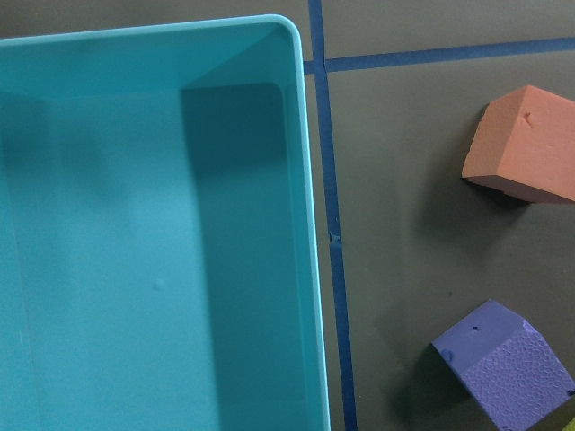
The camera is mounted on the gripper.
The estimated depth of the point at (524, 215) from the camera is 331 mm.
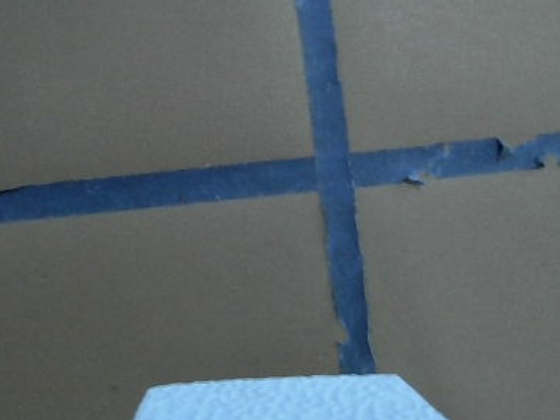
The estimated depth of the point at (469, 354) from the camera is 186 mm.
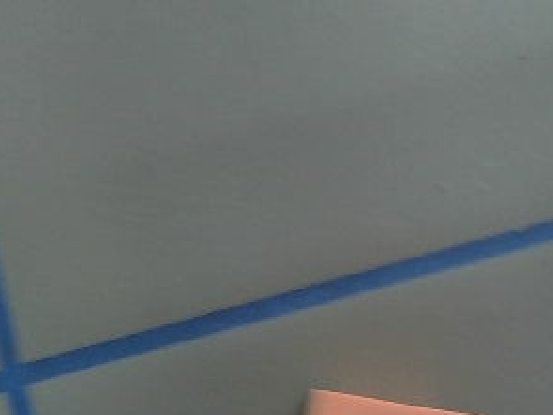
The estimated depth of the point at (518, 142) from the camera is 411 mm.
